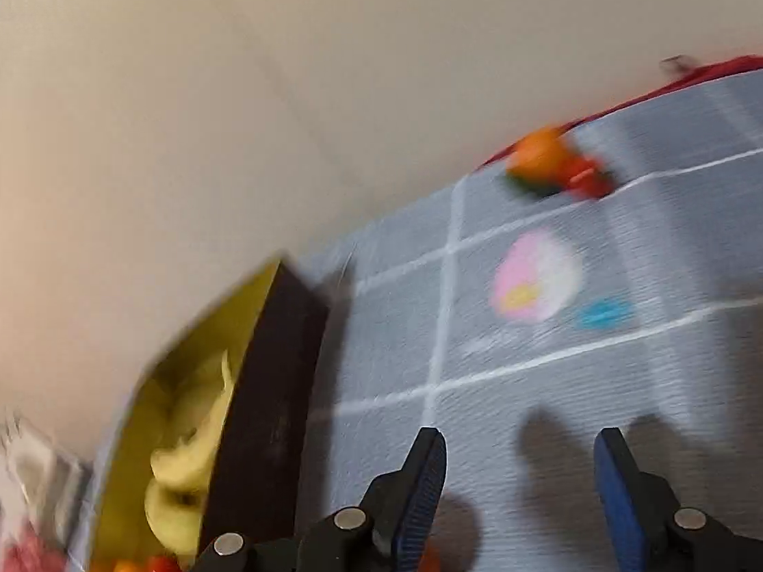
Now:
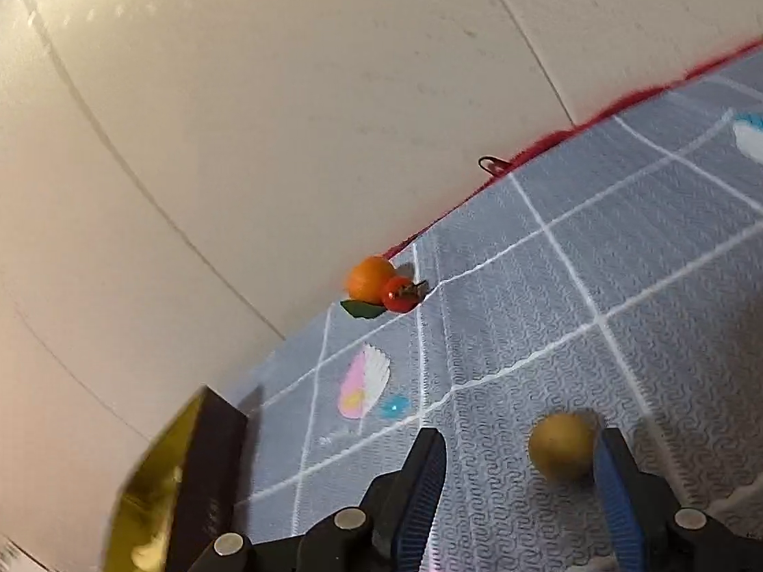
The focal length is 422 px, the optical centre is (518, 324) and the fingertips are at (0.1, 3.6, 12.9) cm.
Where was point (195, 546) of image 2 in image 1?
[251, 473]
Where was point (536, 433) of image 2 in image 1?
out of view
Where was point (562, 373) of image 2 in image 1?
out of view
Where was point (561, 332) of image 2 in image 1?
out of view
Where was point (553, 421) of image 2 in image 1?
out of view
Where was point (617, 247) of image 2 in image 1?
out of view
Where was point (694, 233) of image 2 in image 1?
out of view
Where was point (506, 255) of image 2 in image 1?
[725, 166]
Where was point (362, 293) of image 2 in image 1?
[536, 167]
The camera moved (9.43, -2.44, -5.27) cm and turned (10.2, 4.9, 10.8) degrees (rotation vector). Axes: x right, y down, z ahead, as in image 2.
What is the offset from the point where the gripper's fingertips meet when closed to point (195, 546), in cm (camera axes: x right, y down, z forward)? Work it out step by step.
In image 1: (251, 473)
Lens distortion: too large to triangulate
Depth by eye ≈ 19.4 cm
Right of the camera ≈ -22.1 cm
Down from the camera ≈ 15.2 cm
Offset = (right, down, depth) - fingertips = (-22.1, 15.2, 19.4) - (0.1, 3.6, 12.9) = (-22.2, 11.6, 6.5) cm
Is that point where the fingertips would close? no
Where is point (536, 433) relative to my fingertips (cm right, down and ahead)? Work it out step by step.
In image 1: out of view, so can't triangulate
Depth by eye ≈ 15.2 cm
Right of the camera = (x - centre x) · depth / focal length = (536 - 518) · 15.2 / 422 = 0.6 cm
Down from the camera = (y - centre y) · depth / focal length = (433 - 324) · 15.2 / 422 = 3.9 cm
Offset = (right, down, depth) - fingertips = (0.6, 3.9, 15.2) - (0.1, 3.6, 12.9) = (0.5, 0.3, 2.3) cm
Is that point where the fingertips would close? no
